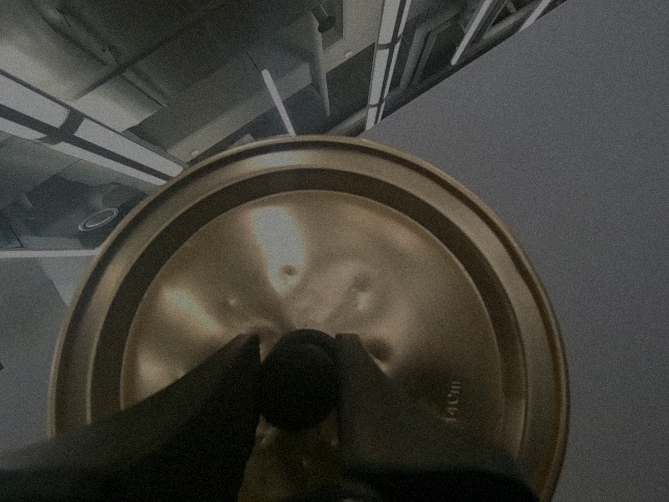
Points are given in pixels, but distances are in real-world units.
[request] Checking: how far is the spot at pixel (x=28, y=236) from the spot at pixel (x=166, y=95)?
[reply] About 1.36 m
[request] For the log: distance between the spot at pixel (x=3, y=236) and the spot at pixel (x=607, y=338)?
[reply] About 3.21 m
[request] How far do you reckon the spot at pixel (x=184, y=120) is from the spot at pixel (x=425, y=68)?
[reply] About 1.97 m
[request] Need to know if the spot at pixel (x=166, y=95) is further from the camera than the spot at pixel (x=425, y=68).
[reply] No
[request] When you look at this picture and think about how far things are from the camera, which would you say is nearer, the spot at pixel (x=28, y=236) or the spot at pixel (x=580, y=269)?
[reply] The spot at pixel (x=580, y=269)
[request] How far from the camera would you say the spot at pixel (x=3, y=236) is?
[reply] About 2.54 m
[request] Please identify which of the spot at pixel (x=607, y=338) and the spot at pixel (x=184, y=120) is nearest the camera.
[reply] The spot at pixel (x=607, y=338)
